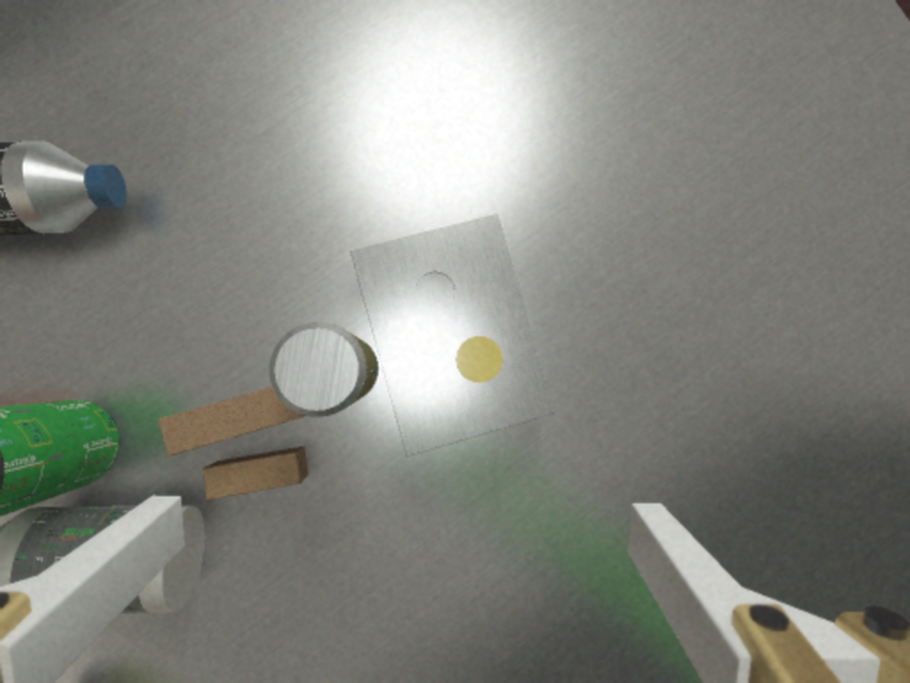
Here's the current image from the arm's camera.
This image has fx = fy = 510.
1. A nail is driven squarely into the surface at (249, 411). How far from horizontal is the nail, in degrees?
90°.
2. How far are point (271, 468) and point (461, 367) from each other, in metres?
0.158 m.
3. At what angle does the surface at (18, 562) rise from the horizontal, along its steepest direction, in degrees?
16°.
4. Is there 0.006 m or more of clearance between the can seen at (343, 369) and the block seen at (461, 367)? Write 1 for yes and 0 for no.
0
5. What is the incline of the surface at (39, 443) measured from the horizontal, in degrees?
90°.
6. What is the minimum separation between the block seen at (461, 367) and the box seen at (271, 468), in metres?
0.078 m.
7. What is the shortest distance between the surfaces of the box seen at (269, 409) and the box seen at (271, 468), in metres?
0.016 m.
